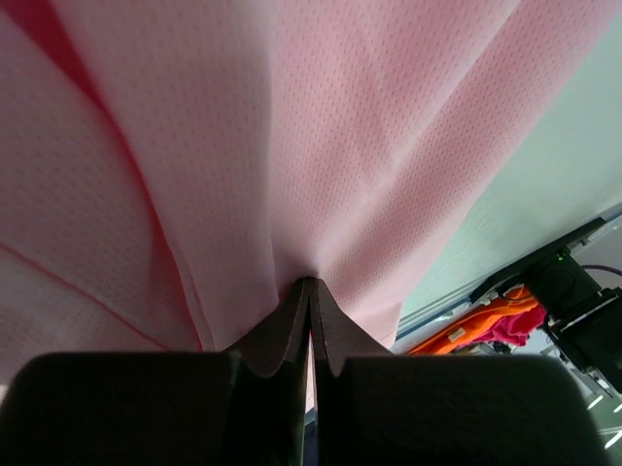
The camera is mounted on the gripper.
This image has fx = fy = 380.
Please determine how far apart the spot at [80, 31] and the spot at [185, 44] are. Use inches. 0.7 inches
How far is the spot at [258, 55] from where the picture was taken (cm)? 7.8 centimetres
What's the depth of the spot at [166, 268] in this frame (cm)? 11.8 centimetres
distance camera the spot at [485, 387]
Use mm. 31 millimetres
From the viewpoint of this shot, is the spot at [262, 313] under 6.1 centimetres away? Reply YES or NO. NO
